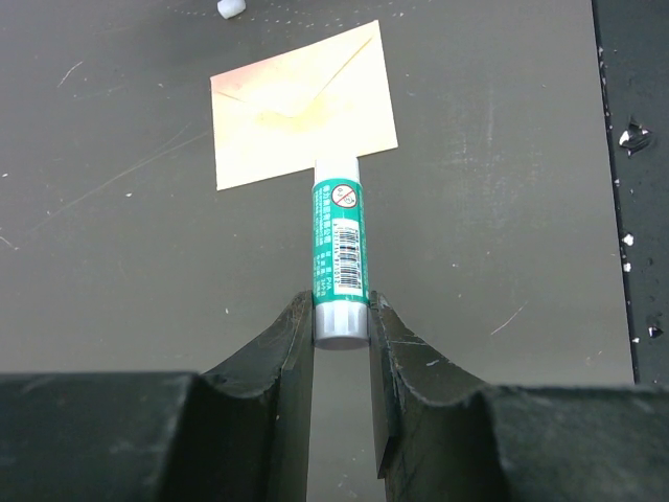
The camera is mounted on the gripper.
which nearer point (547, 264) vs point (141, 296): point (547, 264)
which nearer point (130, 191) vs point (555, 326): point (555, 326)
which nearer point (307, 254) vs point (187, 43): point (307, 254)
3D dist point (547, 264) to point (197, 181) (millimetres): 293
